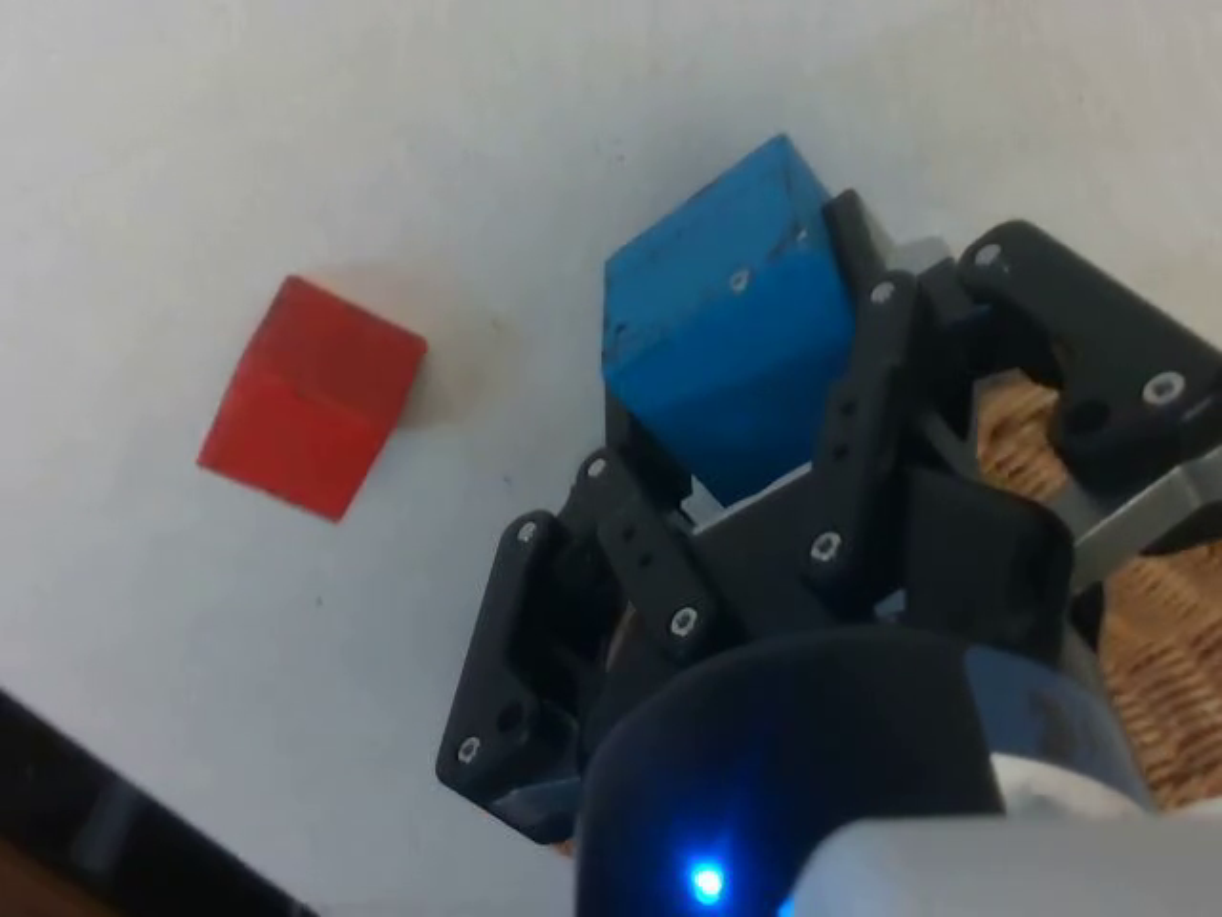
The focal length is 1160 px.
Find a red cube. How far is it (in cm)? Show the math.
Position in the image: (312, 396)
Edges: (270, 494), (358, 308)
Apparent size = √((358 - 270)² + (494 - 308)²) = 206 px
Real size ≈ 6.6 cm
Depth = focal length × real size / apparent size = 1160 × 6.6 / 206 = 37.2 cm
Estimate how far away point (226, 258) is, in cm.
37.5
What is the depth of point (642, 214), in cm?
35.0
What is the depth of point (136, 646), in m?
0.516
